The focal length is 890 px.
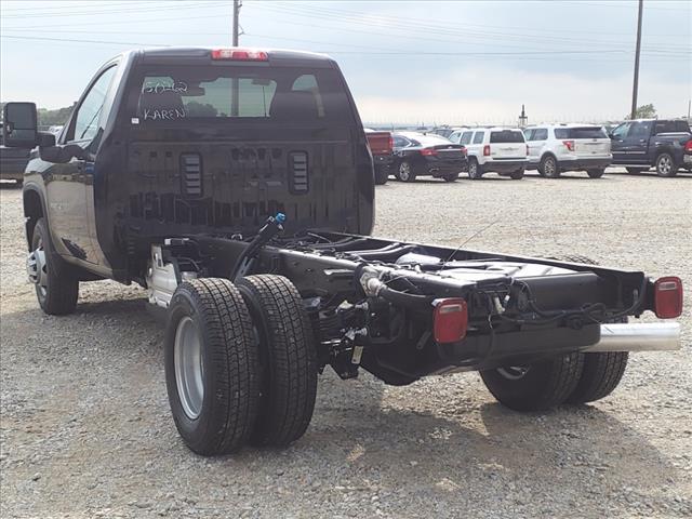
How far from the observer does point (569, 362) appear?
14.9 ft

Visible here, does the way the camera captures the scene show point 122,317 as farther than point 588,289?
Yes

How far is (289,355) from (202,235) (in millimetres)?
2366

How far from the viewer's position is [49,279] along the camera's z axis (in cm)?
750

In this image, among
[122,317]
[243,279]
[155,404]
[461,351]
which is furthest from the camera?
[122,317]

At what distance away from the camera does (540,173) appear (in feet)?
92.6

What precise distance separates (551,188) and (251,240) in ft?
58.0

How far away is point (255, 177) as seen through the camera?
20.9ft

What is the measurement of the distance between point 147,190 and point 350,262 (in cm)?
228

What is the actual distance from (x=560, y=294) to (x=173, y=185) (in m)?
3.21

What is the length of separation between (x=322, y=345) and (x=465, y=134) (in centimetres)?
2421

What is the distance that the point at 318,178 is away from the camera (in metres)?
6.52

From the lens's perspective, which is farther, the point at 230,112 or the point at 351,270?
the point at 230,112

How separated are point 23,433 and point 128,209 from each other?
1.83 m

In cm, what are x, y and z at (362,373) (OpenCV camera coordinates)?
(11, 74, 572)

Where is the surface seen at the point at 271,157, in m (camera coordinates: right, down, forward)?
(-0.54, -0.74, 6.43)

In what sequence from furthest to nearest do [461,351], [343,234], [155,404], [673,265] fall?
1. [673,265]
2. [343,234]
3. [155,404]
4. [461,351]

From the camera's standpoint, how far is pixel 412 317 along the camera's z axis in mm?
3824

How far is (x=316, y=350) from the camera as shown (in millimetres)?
4176

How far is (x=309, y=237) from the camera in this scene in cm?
607

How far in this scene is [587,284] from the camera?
3914mm

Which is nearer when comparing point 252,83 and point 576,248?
point 252,83

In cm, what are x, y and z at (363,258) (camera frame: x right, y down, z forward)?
(10, 0, 474)
